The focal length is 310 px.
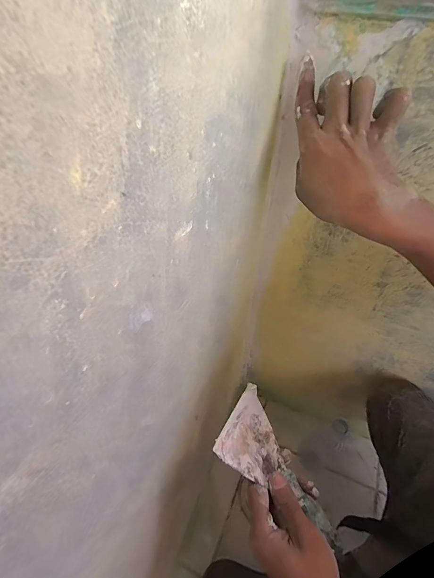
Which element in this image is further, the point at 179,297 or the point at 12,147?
the point at 179,297

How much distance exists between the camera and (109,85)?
106mm

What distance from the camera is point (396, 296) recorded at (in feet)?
1.540

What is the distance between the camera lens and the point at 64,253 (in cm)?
10.9

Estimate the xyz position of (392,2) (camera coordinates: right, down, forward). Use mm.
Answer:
(146, -239, 256)

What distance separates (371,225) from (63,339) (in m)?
0.261

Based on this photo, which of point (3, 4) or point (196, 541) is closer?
point (3, 4)

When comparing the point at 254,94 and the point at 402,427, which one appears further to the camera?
the point at 402,427

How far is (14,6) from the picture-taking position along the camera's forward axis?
0.071m

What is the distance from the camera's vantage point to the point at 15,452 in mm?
114

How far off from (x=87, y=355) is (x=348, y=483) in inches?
31.85

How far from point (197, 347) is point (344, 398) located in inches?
22.36

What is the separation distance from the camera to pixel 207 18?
0.494 feet

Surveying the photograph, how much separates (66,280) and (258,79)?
236mm

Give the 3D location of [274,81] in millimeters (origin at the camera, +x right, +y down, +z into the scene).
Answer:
(55, -201, 297)

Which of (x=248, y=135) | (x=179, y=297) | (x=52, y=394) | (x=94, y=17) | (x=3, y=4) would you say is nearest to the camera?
(x=3, y=4)

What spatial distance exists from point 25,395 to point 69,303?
3.6cm

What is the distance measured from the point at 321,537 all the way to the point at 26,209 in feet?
1.190

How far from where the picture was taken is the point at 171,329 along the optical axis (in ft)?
0.774

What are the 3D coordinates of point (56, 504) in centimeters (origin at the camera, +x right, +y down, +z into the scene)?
(-8.0, 10.8, 15.3)

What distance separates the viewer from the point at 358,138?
279 millimetres

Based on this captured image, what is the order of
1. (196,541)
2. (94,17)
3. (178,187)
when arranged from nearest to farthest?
(94,17) → (178,187) → (196,541)

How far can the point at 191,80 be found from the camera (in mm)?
154
